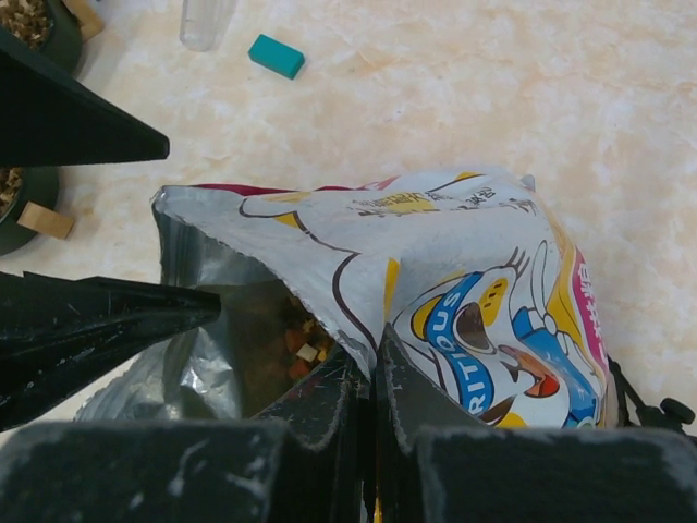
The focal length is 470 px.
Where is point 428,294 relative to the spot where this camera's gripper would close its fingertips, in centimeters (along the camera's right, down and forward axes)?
(2.3, -0.9, 2.9)

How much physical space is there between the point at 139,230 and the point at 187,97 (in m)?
0.14

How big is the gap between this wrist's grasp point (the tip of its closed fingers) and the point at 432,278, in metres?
0.04

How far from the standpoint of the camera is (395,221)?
0.17 m

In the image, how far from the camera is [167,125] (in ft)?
1.56

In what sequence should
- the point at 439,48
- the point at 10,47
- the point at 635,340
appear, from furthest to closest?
the point at 439,48 → the point at 635,340 → the point at 10,47

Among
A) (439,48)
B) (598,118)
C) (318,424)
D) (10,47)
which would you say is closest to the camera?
(318,424)

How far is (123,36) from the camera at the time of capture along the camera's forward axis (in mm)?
504

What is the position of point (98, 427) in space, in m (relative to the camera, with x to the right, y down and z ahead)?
(-0.018, 0.012, 0.034)

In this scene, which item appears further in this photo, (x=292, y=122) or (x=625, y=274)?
(x=292, y=122)

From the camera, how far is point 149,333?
0.563 ft

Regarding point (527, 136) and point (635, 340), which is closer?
point (635, 340)

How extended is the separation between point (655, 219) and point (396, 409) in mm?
429

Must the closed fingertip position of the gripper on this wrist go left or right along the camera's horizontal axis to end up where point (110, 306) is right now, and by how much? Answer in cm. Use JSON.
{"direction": "left", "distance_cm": 8.0}

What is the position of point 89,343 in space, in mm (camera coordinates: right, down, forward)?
(-85, 27, 161)

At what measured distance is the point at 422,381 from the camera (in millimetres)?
93

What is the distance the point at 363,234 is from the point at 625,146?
38.4 centimetres

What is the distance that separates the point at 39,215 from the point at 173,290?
0.32 m

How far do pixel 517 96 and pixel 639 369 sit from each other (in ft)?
0.90

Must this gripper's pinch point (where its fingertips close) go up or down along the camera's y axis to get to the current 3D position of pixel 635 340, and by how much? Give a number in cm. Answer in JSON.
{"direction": "down", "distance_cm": 4.6}

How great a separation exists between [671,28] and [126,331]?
553 millimetres

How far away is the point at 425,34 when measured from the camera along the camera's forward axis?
470mm

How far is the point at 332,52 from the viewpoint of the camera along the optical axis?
1.560 ft

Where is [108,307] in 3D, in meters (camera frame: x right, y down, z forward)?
(-0.073, 0.014, 0.148)

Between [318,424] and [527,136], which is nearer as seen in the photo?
[318,424]

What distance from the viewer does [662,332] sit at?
0.38m

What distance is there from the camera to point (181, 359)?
0.22 metres
